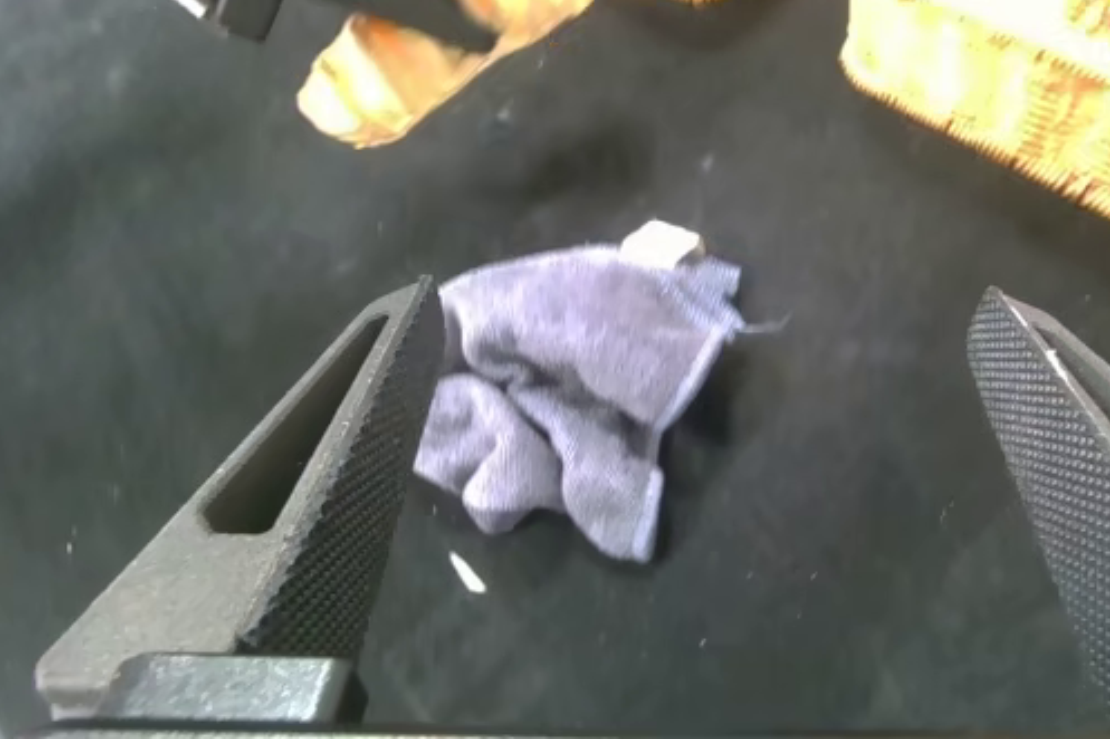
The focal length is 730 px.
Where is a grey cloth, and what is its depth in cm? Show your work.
Pixel: (590, 333)
Edges: (562, 511), (600, 246)
Span in pixels = √((600 - 562)² + (511 - 246)²) = 268 px
Physical span ≈ 10.0 cm
Depth = focal length · physical span / span in pixels = 730 · 10.0 / 268 = 27.2 cm
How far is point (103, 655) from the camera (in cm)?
6.6
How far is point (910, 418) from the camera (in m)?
0.269
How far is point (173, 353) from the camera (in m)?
0.368
